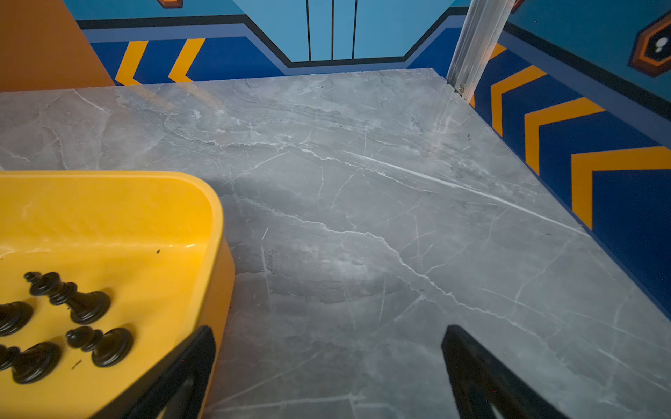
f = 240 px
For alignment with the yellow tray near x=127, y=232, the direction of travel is left.
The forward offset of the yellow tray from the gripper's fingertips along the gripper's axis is 3.8 in.
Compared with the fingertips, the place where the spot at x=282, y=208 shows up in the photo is higher.
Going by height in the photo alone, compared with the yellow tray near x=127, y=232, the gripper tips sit lower.
